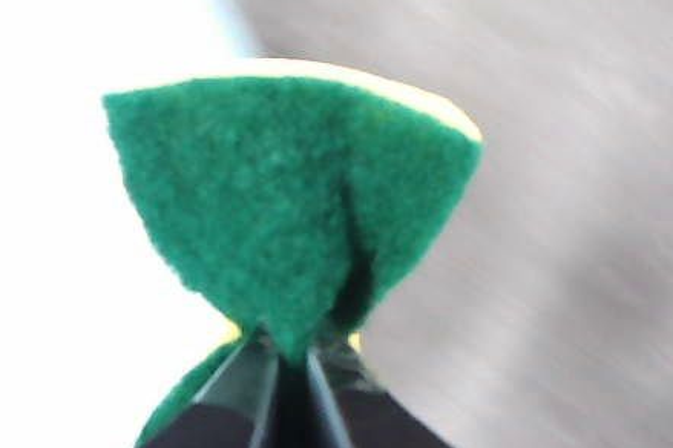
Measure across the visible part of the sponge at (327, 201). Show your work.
True size ≈ 5.3 cm
Edges: (182, 80), (409, 269)
Apparent size = √((409 − 182)² + (269 − 80)²) = 295 px
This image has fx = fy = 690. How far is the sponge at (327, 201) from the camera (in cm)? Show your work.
Depth = focal length × true size ÷ apparent size = 690 × 5.3 ÷ 295 = 12.4 cm
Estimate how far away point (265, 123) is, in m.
0.119
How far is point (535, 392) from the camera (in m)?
0.284
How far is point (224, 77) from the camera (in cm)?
12.0
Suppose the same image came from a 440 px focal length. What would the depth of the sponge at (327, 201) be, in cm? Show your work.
Depth = focal length × true size ÷ apparent size = 440 × 5.3 ÷ 295 = 7.9 cm
